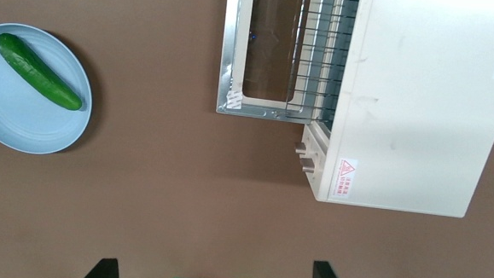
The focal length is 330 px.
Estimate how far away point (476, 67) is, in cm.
37.1
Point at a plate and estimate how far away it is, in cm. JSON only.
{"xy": [8, 108], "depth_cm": 59.5}
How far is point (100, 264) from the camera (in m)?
0.129
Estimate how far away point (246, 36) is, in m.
0.529
